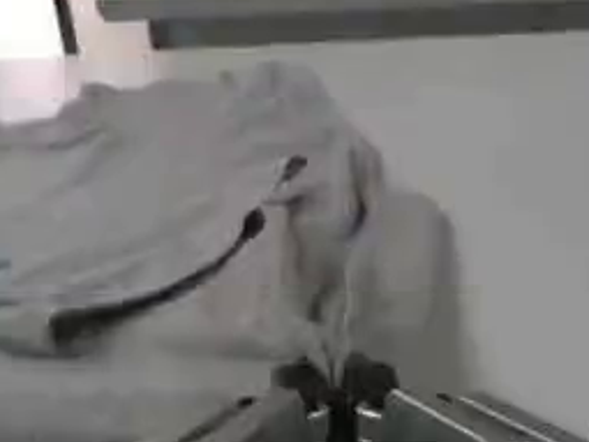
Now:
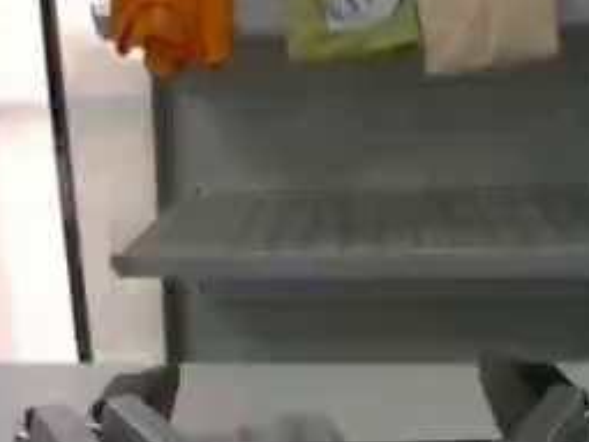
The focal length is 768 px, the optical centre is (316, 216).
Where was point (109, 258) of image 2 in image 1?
[96, 1]
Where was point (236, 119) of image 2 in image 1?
out of view
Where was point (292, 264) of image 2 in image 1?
[275, 0]
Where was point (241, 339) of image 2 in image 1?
hidden
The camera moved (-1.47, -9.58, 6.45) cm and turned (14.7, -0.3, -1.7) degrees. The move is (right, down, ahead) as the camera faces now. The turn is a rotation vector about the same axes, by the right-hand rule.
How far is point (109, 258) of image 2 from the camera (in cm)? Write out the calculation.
Same point in image 1: (96, 1)
Lens distortion: small
With the camera's turn undone = (96, 1) rotated by (-14.7, 0.3, 1.7) degrees = (112, 197)
Shift in y = 197 - 258 = -61 px
Pixels from centre = 197 - 216 = -19 px
Depth = (focal length × move down - pixels from centre × move ahead) / shift = (768 × (-9.58) - (-19) × 6.45) / (-61) = (-7357.44 - (-122.55)) / (-61) = -7234.89 / (-61) = 118.6 cm
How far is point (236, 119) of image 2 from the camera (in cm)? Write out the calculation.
Same point in image 1: out of view, so can't triangulate
Estimated depth ≈ 150.3 cm
